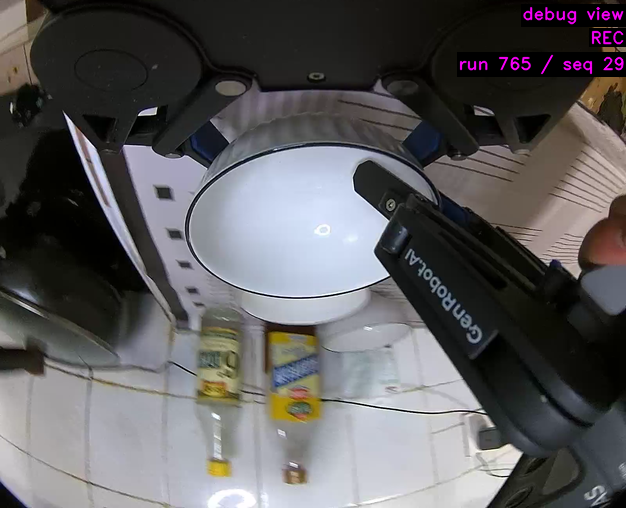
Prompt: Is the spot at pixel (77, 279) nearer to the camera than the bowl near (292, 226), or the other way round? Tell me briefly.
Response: Looks like the bowl near (292, 226).

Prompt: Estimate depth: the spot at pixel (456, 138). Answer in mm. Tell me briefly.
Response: Around 76 millimeters.

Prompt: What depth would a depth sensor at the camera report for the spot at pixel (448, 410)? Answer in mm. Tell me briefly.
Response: Somewhere near 445 millimeters.

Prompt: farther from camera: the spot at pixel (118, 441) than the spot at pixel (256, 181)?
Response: yes

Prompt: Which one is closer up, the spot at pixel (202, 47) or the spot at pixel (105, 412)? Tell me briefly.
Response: That would be the spot at pixel (202, 47).

